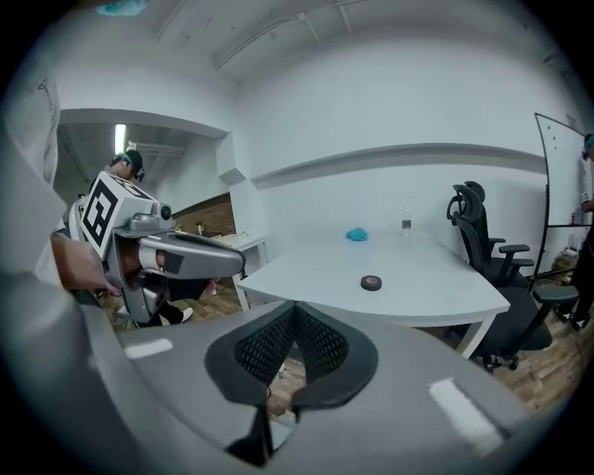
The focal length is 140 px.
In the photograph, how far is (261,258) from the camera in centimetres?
184.7

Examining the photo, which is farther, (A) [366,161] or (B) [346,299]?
(A) [366,161]

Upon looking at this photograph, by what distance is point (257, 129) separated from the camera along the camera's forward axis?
146.5 cm

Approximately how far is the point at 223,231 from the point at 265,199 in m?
1.269

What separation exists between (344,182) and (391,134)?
0.604m

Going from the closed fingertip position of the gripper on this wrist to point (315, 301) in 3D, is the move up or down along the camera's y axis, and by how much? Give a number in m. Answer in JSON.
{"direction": "down", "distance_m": 0.160}

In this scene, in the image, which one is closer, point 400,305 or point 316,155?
point 400,305

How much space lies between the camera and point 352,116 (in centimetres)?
99.9

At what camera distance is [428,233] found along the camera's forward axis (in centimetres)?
103.0

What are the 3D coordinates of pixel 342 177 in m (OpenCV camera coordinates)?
(0.451, -0.573, 1.303)

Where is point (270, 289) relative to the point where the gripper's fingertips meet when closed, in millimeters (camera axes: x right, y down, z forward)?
(-97, 158, 410)

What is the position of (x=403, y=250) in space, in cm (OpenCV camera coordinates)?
(58.9, 8.2, 67.4)

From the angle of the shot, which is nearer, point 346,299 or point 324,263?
point 346,299

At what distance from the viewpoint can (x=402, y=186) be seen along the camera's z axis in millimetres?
1067

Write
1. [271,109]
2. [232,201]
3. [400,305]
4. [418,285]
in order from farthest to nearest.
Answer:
[232,201], [271,109], [418,285], [400,305]

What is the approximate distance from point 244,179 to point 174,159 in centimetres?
322.7

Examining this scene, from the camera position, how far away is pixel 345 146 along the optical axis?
110.0cm

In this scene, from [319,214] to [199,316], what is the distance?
1.839 meters

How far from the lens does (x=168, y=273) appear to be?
0.338ft

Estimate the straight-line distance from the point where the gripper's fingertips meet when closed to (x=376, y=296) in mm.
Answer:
411

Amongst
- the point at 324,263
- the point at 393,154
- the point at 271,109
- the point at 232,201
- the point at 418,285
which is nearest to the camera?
the point at 418,285

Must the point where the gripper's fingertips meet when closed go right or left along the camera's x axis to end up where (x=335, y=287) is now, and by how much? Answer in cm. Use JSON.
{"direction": "right", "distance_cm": 14.5}

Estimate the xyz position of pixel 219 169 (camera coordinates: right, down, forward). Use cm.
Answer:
(-105.8, -89.8, 166.6)

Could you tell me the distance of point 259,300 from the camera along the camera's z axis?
58.6 cm

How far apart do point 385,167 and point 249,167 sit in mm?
1552

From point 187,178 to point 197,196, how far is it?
26.63 inches

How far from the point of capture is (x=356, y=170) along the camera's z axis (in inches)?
48.26
